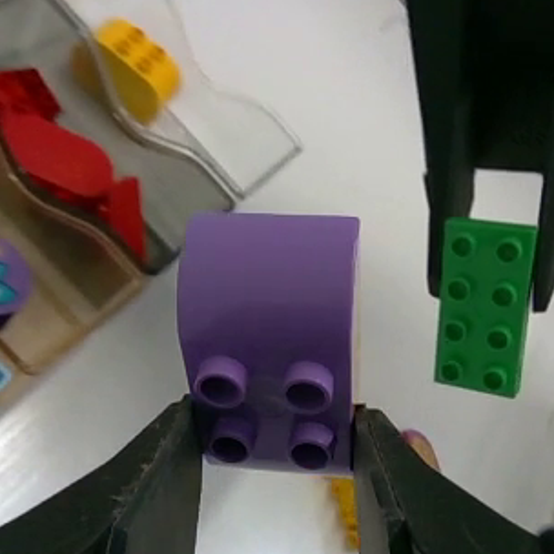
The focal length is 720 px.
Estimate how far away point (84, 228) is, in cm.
35.6
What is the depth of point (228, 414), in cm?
13.6
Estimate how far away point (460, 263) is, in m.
0.26
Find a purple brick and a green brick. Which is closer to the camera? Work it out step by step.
Purple brick: at (266, 334), depth ~ 12.3 cm
Green brick: at (480, 305), depth ~ 25.6 cm
Compare the depths: 12.3 < 25.6
Closer: purple brick
